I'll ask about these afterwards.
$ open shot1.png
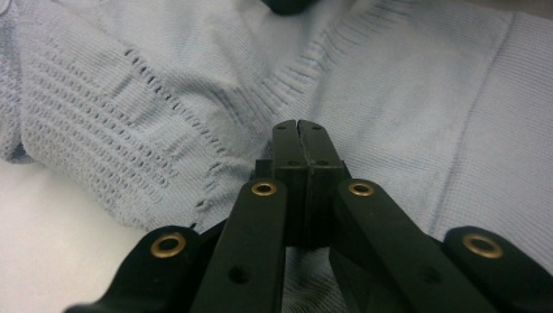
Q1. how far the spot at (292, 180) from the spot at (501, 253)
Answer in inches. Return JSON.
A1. {"value_in": 1.9}

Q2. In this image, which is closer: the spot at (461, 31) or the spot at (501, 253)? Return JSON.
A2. {"value": "spot at (501, 253)"}

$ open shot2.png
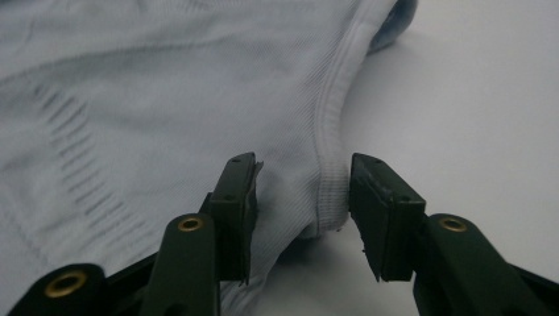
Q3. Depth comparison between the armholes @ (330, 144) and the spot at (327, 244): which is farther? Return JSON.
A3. {"value": "spot at (327, 244)"}

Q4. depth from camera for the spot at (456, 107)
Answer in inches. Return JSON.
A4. {"value_in": 7.0}

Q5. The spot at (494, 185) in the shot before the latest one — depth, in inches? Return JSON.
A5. {"value_in": 4.0}

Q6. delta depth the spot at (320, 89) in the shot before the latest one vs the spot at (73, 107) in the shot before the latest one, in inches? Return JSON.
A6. {"value_in": 1.2}

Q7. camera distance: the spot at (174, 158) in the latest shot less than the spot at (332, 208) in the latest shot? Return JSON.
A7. {"value": false}

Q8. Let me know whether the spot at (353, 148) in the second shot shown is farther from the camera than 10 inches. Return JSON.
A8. {"value": false}

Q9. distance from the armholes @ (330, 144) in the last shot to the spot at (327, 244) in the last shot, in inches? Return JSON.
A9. {"value_in": 2.0}

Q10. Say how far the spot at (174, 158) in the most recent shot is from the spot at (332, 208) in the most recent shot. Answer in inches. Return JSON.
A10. {"value_in": 3.9}

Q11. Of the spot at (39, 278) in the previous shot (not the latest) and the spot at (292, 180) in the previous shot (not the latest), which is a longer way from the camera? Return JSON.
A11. {"value": "spot at (39, 278) in the previous shot (not the latest)"}

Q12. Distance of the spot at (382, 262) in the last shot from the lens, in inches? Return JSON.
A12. {"value_in": 2.9}

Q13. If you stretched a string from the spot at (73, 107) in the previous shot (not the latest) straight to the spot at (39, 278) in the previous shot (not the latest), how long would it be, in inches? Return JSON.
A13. {"value_in": 2.7}

